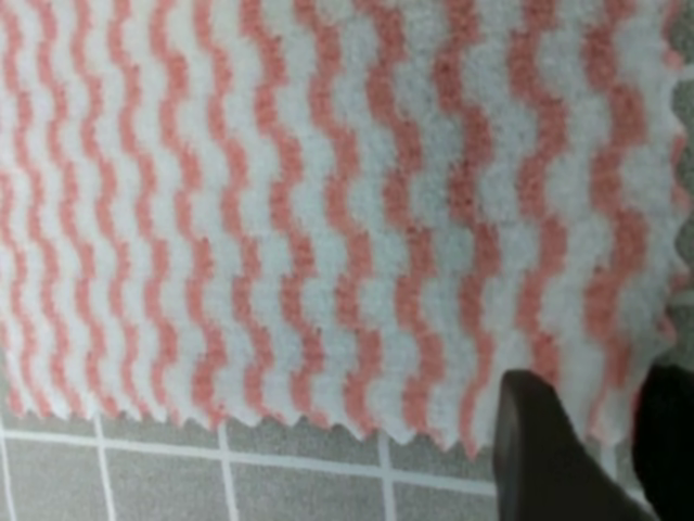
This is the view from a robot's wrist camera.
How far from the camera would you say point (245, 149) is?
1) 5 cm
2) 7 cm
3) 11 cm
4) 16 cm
4
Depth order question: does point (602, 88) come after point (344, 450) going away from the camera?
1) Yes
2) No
2
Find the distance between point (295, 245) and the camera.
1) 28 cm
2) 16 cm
2
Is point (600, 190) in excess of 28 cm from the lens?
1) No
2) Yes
1
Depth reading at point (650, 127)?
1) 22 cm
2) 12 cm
2
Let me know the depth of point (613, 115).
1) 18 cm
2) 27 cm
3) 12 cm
3
